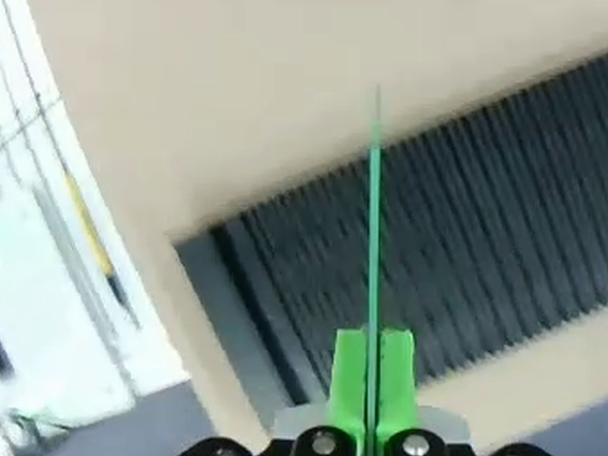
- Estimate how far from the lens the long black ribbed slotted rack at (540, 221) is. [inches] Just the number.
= 17.6
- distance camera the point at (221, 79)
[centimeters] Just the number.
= 47.1
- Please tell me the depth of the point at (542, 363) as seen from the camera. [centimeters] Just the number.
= 48.2
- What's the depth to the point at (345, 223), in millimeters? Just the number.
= 459
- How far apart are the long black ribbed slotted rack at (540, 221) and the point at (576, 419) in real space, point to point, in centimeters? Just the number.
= 121.7
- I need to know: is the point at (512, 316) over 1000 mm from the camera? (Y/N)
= N.
